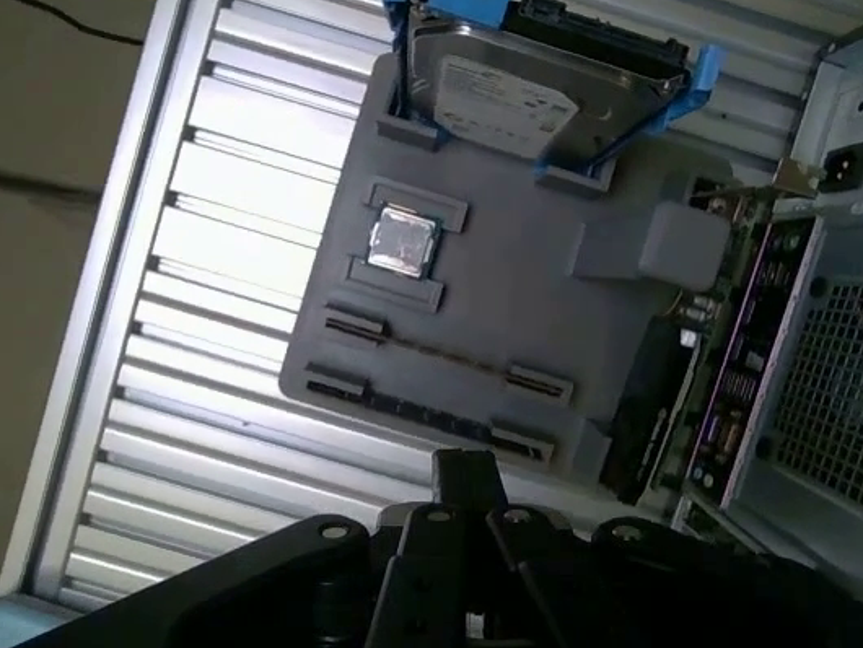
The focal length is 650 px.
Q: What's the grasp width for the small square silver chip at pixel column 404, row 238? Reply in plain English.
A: Side to side, the width of the small square silver chip at pixel column 404, row 238 is about 34 millimetres.
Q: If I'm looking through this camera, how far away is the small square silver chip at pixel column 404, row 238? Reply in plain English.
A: From where the picture was taken, the small square silver chip at pixel column 404, row 238 is about 355 millimetres away.
